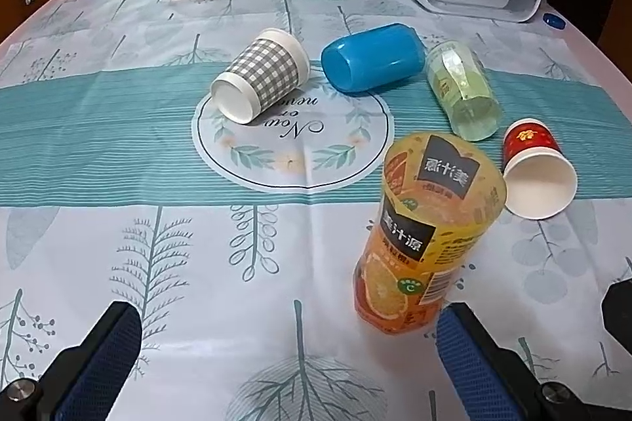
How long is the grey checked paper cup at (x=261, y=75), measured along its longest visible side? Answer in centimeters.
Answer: 10.7
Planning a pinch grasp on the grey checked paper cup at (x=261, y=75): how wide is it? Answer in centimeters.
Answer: 6.2
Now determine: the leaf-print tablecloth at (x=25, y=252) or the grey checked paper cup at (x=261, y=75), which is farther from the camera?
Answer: grey checked paper cup
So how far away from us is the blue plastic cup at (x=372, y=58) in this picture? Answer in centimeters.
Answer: 39.9
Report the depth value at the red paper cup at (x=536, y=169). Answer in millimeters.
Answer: 299
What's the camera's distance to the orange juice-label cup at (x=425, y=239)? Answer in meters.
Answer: 0.177
